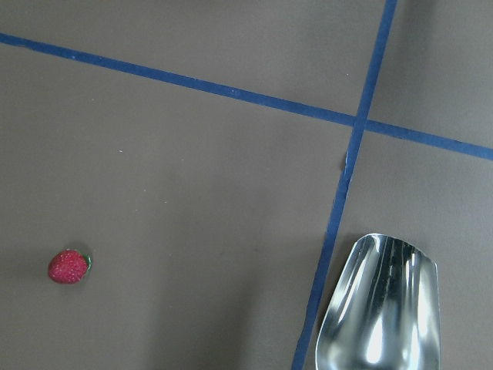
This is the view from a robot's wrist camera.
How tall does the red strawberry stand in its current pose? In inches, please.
1.1 inches
